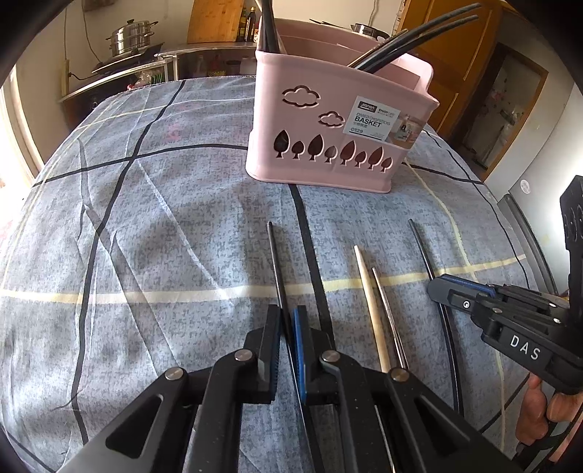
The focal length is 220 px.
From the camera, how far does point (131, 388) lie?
8.6 centimetres

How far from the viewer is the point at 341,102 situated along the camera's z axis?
5.08 inches

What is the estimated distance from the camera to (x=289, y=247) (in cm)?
15.3

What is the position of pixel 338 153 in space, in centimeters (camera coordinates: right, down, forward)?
(4.2, -8.5, 17.2)

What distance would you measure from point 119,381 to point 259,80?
0.211 m

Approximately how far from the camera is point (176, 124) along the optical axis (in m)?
0.216

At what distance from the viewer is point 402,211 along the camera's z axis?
0.194m

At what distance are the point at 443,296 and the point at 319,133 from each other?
15.6 centimetres

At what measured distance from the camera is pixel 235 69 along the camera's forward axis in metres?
0.995

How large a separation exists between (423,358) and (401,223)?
0.120m

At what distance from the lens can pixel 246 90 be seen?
0.299 metres

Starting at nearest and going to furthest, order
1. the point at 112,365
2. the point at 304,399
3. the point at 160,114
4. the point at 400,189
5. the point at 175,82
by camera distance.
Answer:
the point at 304,399
the point at 112,365
the point at 400,189
the point at 160,114
the point at 175,82

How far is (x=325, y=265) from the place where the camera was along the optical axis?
0.150m

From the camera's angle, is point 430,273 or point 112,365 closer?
point 112,365

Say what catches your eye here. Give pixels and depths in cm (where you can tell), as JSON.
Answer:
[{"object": "metal chopstick", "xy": [388, 312], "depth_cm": 13.7}, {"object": "pot", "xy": [131, 34]}, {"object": "black chopstick", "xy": [274, 262], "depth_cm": 14.4}, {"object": "wooden chopstick", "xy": [367, 294], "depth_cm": 14.1}, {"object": "blue-grey checked cloth", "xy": [145, 225], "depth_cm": 14.0}, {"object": "pink chopstick basket", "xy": [338, 120], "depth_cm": 14.4}]

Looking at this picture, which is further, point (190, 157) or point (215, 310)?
point (190, 157)

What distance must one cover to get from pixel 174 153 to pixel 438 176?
0.337m

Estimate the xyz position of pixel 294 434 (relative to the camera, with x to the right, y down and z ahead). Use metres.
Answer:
(0.003, 0.098, 0.092)
